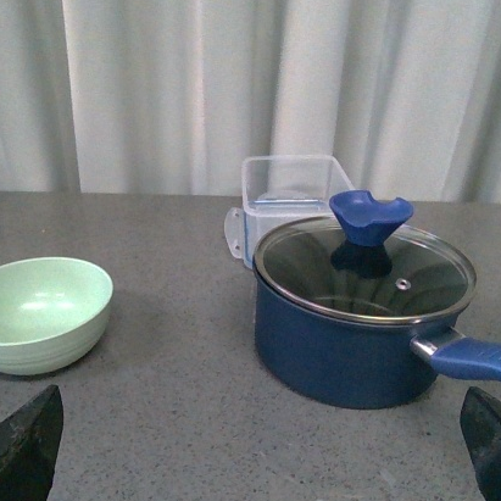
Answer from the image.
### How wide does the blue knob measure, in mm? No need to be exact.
49 mm

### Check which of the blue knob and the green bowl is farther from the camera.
the green bowl

